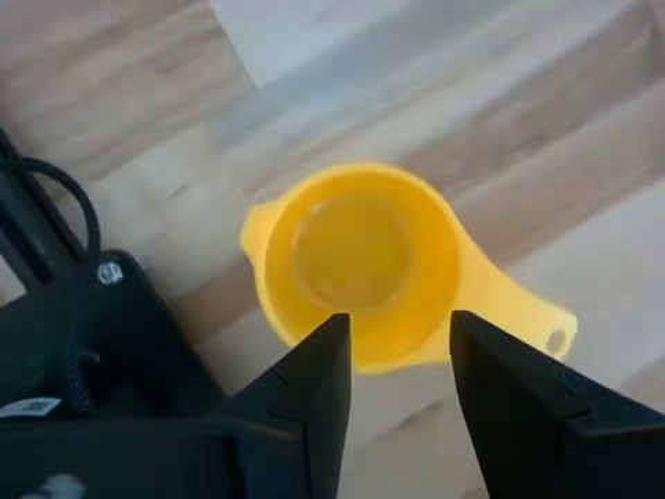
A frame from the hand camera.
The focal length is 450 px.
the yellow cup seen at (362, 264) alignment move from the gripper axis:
left: 9 mm / down: 22 mm
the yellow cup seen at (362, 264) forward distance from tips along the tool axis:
102 mm
